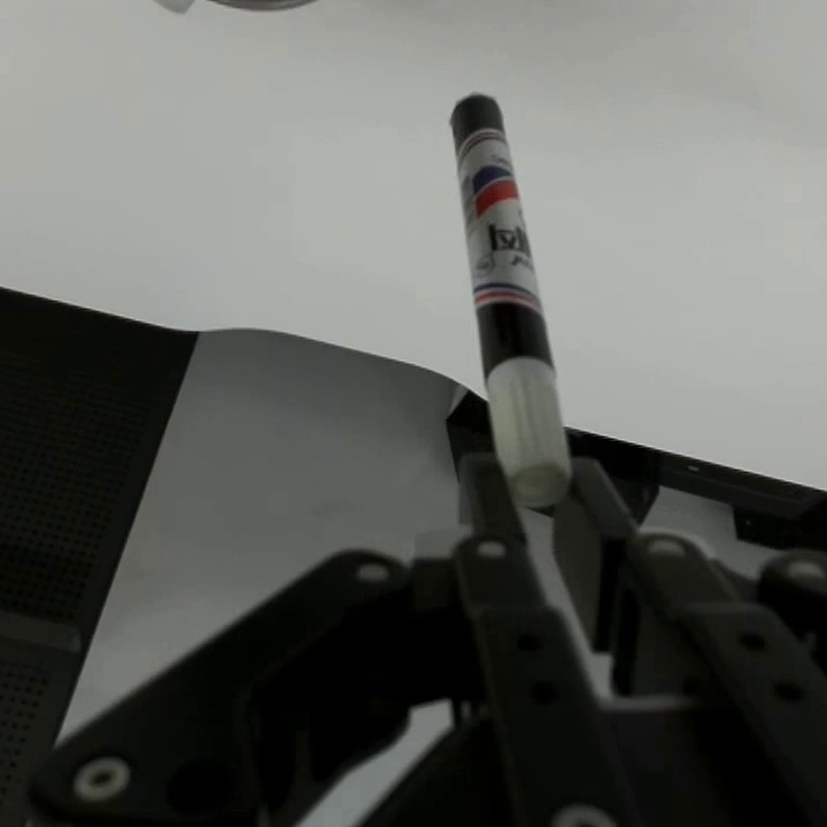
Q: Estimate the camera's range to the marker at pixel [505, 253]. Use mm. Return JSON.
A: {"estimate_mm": 195}
